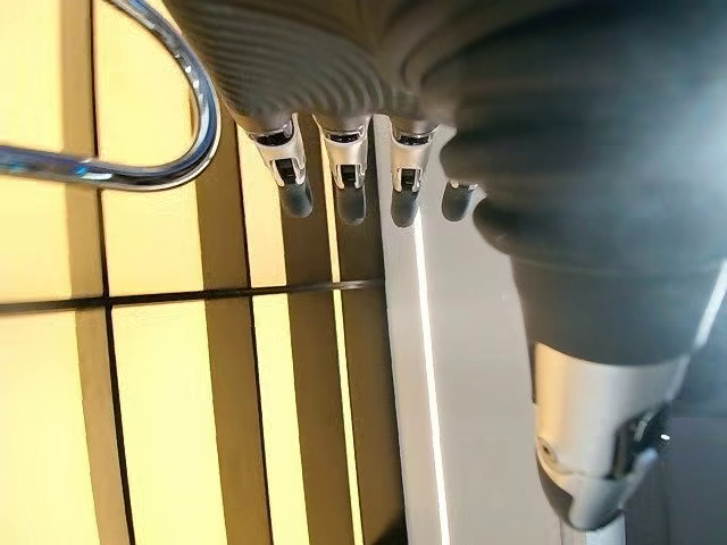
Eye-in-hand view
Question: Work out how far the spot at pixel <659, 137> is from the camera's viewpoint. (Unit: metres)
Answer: It's roughly 0.051 m from the lens.

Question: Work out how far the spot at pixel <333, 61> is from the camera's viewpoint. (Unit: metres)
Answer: It's roughly 0.071 m from the lens.

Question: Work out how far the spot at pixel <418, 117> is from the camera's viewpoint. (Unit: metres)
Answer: It's roughly 0.074 m from the lens.

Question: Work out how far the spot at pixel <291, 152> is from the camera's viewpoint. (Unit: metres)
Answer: It's roughly 0.138 m from the lens.

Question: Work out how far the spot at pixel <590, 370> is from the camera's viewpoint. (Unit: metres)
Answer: It's roughly 0.070 m from the lens.

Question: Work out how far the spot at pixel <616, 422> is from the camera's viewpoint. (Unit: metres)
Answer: It's roughly 0.073 m from the lens.

